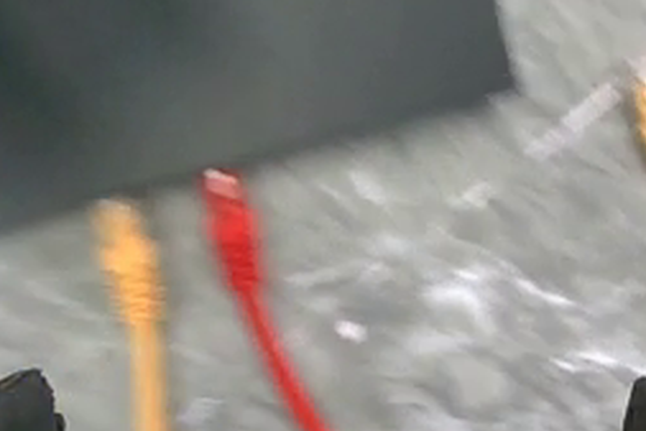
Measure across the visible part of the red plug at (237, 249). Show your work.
Real size: about 3.4 cm
Endpoints: (220, 172), (247, 294)
Size in pixels = sqrt((247 - 220)^2 + (294 - 172)^2) = 125 px
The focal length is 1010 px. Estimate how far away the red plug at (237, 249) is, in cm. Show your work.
Depth = focal length * real size / size in pixels = 1010 * 3.4 / 125 = 27.5 cm
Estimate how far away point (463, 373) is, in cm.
30.8
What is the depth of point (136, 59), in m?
0.258
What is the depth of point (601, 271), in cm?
31.5
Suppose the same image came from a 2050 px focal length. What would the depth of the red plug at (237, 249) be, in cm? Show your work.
Depth = focal length * real size / size in pixels = 2050 * 3.4 / 125 = 55.8 cm
